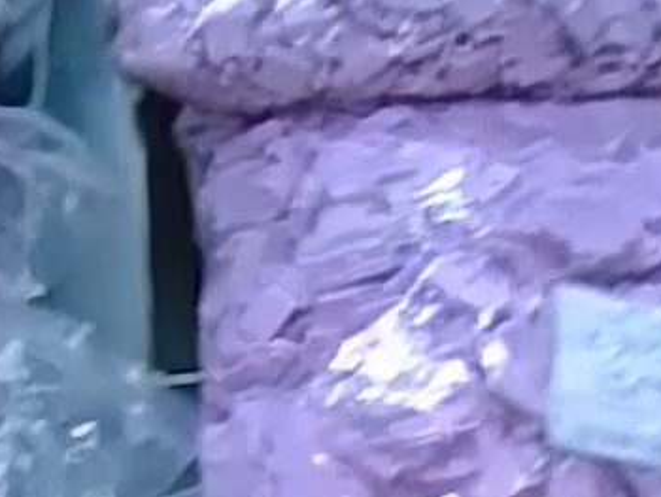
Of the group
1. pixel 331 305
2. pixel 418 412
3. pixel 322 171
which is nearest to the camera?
pixel 418 412

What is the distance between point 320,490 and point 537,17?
25.6 cm

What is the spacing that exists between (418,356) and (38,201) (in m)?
0.251

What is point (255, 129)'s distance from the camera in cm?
63.4

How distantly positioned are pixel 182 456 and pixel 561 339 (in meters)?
0.135

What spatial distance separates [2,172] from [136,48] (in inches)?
4.01

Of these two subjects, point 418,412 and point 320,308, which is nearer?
point 418,412

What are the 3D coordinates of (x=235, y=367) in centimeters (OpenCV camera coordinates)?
(-3.3, 4.1, 50.9)

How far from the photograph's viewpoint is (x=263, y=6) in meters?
0.599

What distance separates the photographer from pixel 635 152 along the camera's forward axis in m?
0.573

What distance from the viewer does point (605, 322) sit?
0.480 meters

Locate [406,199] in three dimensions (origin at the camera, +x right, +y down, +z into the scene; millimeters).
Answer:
(29, -18, 543)

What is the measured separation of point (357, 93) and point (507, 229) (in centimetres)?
13.5

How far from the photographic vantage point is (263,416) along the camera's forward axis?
1.597 feet

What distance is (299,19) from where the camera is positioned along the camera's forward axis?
0.602 metres

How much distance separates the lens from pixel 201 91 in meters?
0.612

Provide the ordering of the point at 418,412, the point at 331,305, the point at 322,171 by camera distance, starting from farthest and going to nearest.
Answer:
1. the point at 322,171
2. the point at 331,305
3. the point at 418,412

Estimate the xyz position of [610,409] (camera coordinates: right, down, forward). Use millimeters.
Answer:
(89, 51, 462)

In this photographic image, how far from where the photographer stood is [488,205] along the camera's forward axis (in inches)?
20.71

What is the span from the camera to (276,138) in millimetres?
622

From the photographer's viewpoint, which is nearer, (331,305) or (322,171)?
(331,305)

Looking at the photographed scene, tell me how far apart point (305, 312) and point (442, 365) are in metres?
0.071
